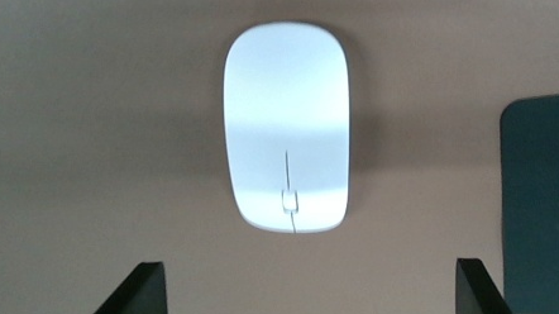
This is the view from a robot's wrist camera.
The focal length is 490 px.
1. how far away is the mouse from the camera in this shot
22.7 centimeters.
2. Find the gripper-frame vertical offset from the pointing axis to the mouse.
5.5 centimeters up.
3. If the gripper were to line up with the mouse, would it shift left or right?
Left.
